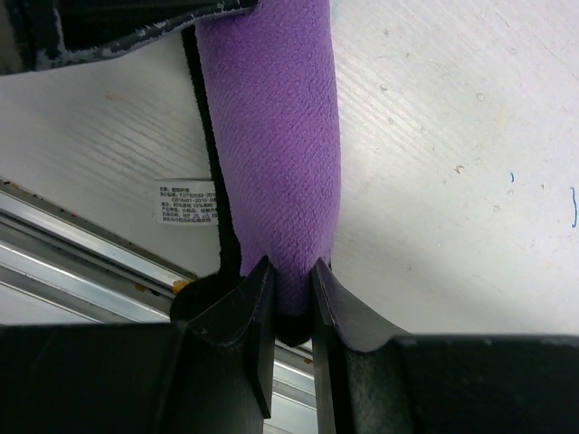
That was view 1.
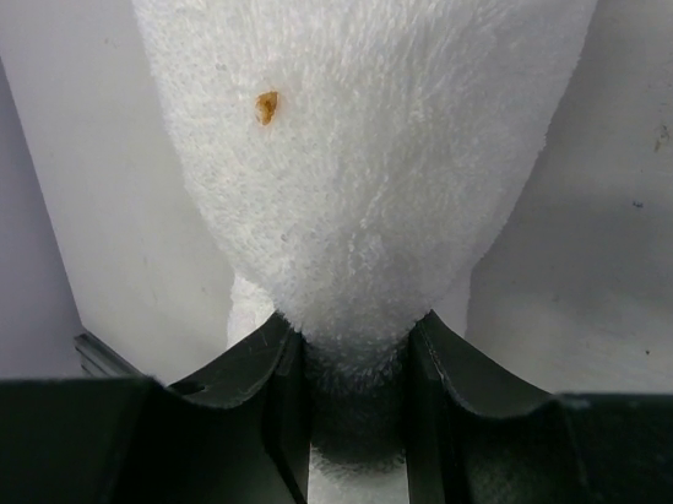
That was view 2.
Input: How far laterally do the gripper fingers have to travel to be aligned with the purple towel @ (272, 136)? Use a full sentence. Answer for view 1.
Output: Lining my fingers up with the purple towel @ (272, 136) takes a sideways move of 0.3 inches left.
